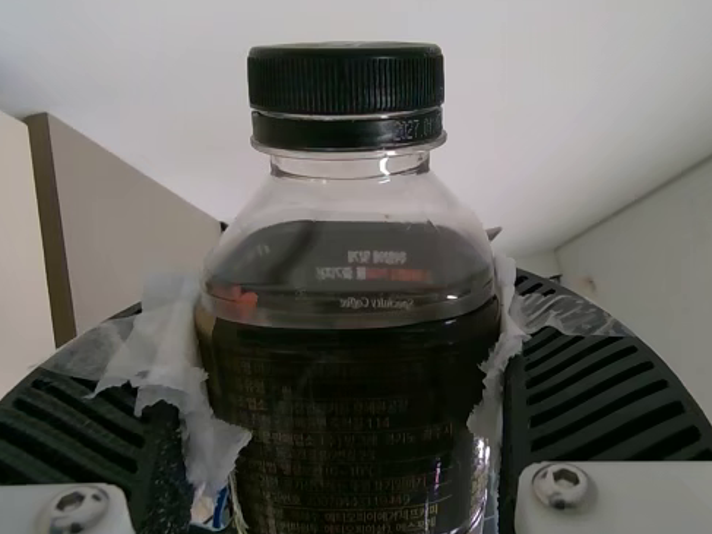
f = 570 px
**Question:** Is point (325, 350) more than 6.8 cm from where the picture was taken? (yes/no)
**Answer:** Yes

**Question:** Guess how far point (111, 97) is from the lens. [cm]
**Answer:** About 79.8 cm

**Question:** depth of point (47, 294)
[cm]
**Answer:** About 73.6 cm

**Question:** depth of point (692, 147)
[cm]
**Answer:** About 131.0 cm

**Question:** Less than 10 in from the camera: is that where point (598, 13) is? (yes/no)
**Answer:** No

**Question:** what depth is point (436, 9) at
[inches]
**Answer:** About 27.1 in

